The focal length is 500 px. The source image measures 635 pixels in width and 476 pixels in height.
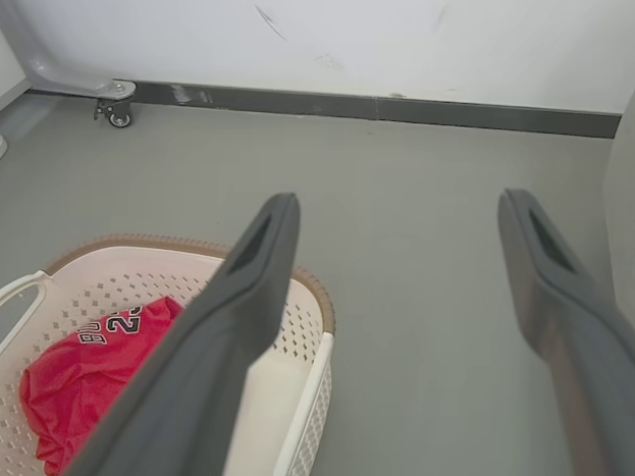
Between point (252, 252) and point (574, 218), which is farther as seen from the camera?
point (574, 218)

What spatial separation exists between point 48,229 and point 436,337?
1.811 ft

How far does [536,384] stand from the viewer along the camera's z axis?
49.7 centimetres

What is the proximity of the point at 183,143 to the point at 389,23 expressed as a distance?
38.2 cm

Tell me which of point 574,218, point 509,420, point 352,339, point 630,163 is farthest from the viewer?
point 574,218

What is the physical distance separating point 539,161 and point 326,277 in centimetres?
35.4

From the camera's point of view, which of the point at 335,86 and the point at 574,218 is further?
the point at 335,86

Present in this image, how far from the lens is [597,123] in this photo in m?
0.679

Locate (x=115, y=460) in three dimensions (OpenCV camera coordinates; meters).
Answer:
(-0.023, 0.025, 0.062)

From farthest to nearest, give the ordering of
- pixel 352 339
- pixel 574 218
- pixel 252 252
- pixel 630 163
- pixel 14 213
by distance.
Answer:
pixel 14 213
pixel 574 218
pixel 352 339
pixel 630 163
pixel 252 252

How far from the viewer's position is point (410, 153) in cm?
73.9

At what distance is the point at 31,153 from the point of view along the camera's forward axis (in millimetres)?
863

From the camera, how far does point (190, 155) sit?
31.67 inches

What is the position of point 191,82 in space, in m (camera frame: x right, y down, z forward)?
(-0.212, -0.264, 0.852)

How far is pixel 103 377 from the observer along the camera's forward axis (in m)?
0.508

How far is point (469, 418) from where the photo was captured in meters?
0.488

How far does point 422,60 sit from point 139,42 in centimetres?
46.1

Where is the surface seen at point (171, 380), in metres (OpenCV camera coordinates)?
(-0.019, 0.019, 0.070)

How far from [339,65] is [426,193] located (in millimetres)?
236

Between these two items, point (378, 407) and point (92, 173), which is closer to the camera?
point (378, 407)

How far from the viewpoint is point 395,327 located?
56.1cm

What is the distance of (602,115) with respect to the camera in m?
0.668

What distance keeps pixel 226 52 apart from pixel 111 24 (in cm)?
19.4
